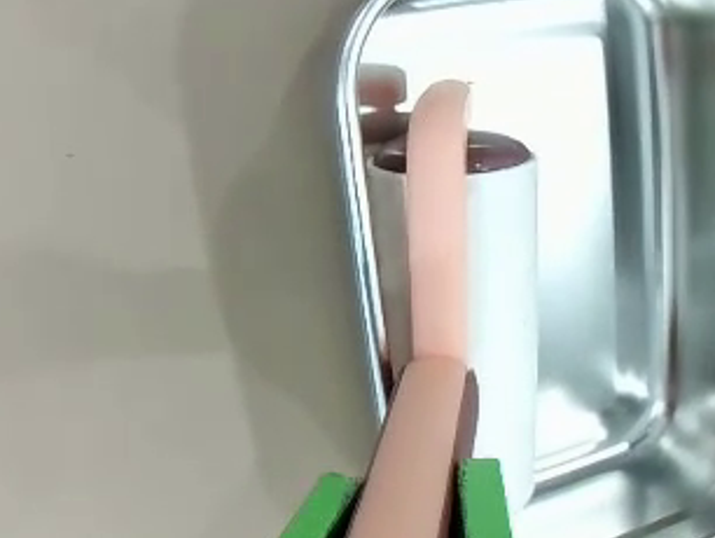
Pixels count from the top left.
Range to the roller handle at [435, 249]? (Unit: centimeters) 18.2 centimeters.
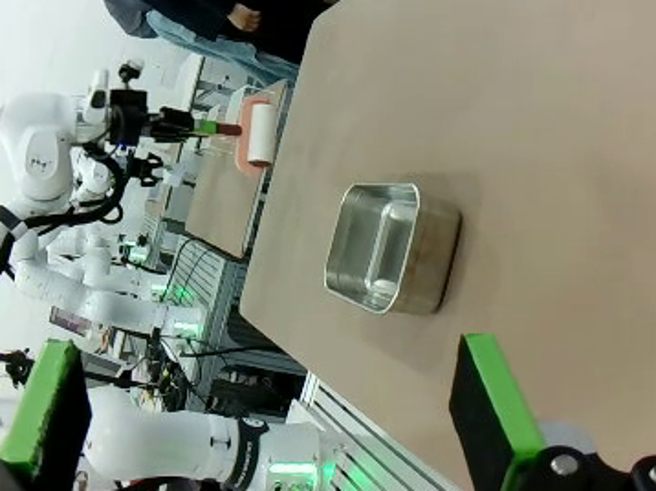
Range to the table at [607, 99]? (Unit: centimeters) 47.5 centimeters.
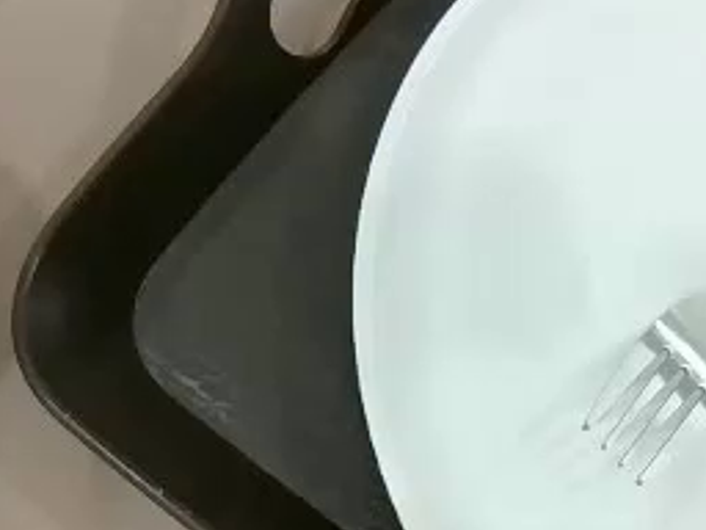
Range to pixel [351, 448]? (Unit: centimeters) 24.1 centimeters.
